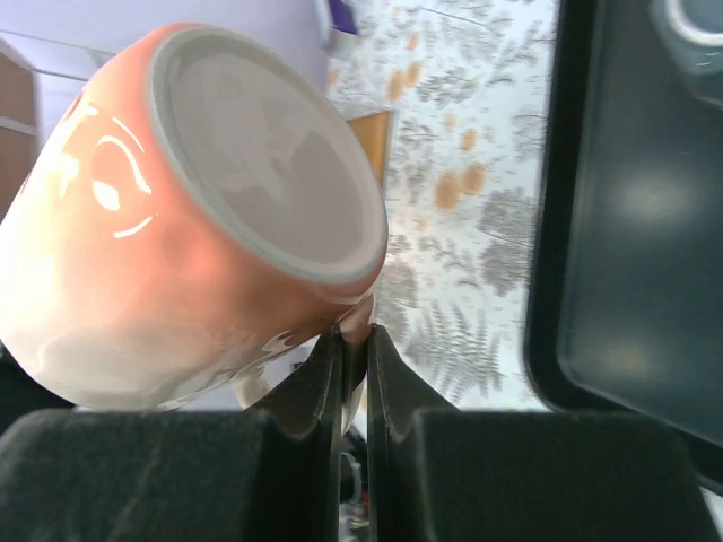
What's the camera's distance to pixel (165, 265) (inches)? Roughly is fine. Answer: 4
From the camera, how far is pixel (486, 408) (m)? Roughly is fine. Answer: 0.39
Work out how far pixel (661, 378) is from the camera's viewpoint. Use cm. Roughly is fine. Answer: 25
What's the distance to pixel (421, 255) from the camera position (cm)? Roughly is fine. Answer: 48
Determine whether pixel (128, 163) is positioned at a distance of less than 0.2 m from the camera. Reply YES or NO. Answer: YES
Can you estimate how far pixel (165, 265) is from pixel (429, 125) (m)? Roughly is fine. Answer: 0.43
